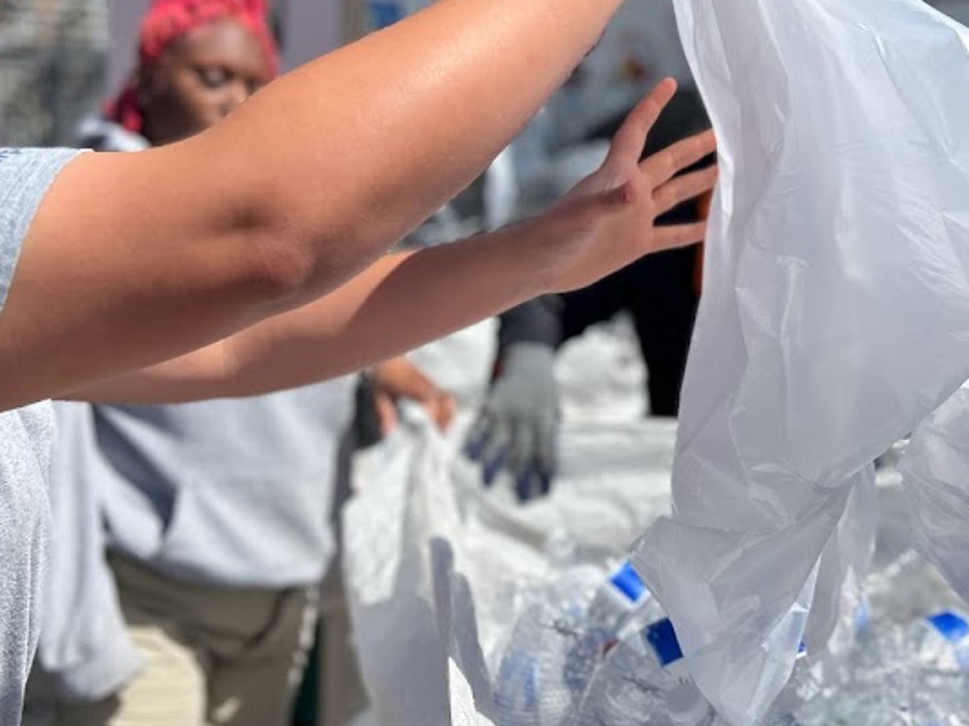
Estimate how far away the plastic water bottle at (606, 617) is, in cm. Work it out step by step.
Edges: (638, 573), (568, 684)
Physical size ≈ 14.5 cm
Size in the image = sqrt((638 - 568)^2 + (684 - 573)^2) = 131 px
Focal length ≈ 1260 px
Distance = focal length * physical size / size in the image = 1260 * 14.5 / 131 = 139.5 cm
